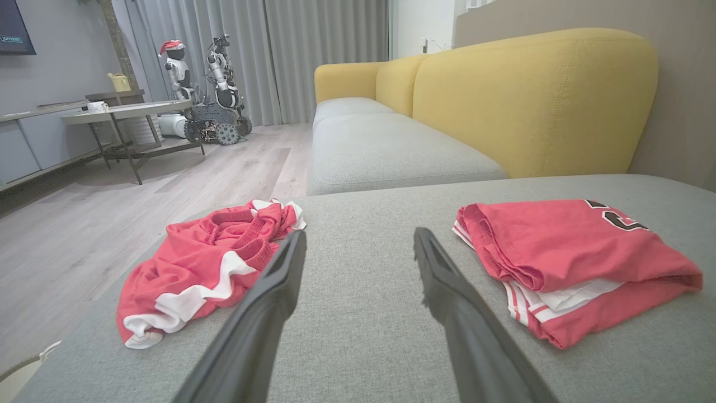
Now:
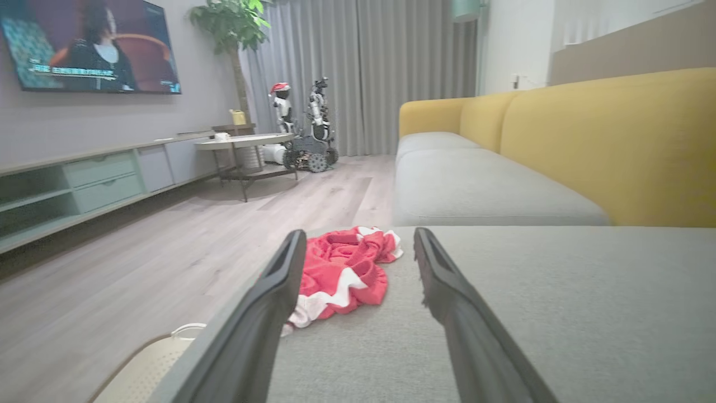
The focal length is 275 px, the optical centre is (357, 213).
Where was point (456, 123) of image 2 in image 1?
[372, 89]
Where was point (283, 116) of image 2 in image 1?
[179, 81]
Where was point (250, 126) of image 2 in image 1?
[137, 93]
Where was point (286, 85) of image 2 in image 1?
[179, 43]
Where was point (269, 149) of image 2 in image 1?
[167, 121]
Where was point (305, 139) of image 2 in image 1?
[209, 107]
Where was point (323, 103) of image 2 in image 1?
[226, 64]
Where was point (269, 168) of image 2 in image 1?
[169, 143]
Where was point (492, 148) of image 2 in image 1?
[405, 112]
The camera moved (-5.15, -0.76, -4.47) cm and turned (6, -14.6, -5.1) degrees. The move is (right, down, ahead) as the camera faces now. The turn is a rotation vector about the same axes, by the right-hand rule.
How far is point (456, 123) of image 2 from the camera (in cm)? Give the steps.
Same point in image 1: (372, 89)
Lens distortion: small
With the camera's turn undone = (372, 89) rotated by (-6, 14.6, 5.1) degrees = (453, 122)
Shift in x = 453 − 456 = -3 px, too small to triangulate
Depth by eye ≈ 277.2 cm
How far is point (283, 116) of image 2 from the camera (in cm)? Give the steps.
Same point in image 1: (179, 81)
Lens distortion: small
With the camera's turn undone = (179, 81) rotated by (-6, 14.6, 5.1) degrees = (280, 117)
Shift in x = 280 − 283 = -3 px, too small to triangulate
Depth by eye ≈ 359.1 cm
